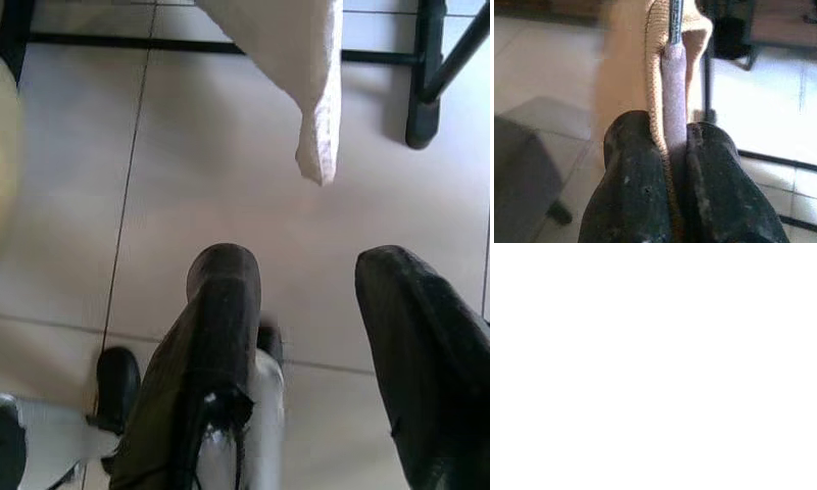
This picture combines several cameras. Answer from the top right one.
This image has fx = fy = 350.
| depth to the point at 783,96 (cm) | 102.9 |
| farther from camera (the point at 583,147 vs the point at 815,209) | point at 583,147 |
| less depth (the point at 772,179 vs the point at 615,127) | point at 615,127 |
